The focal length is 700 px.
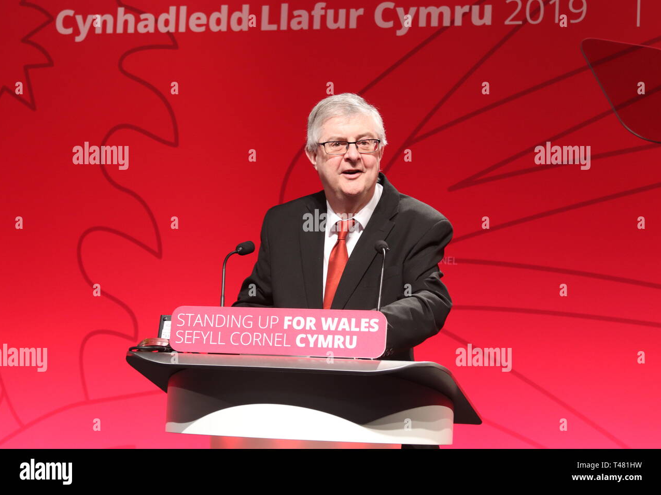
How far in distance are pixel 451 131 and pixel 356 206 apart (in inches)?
50.8

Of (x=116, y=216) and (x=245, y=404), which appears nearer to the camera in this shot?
(x=245, y=404)

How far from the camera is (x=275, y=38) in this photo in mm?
3807

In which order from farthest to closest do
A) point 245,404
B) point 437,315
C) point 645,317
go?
point 645,317 > point 437,315 > point 245,404

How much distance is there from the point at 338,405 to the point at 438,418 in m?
0.27

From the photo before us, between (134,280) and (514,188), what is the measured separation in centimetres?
206

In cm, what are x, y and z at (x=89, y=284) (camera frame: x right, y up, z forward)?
(-131, -20, 384)

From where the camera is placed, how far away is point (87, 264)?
3850 mm

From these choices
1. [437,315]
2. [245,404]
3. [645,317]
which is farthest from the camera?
[645,317]

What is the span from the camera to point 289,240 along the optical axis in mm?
2467

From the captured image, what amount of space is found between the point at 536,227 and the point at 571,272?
0.28 meters

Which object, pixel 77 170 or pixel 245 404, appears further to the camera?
pixel 77 170

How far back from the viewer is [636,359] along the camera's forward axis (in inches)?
134

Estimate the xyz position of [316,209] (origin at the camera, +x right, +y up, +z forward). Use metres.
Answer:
(-0.05, 0.14, 2.57)

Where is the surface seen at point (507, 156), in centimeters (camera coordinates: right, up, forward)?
(90, 46, 356)

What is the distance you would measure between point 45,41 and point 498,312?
2894 mm

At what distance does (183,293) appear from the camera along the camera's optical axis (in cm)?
376

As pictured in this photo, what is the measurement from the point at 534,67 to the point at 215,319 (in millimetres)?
2503

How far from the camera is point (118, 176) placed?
3858 millimetres

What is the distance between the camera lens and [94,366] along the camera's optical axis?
3801 mm

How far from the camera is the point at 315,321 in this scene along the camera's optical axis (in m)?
1.65

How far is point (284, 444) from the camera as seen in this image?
161 centimetres

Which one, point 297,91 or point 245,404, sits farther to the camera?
point 297,91
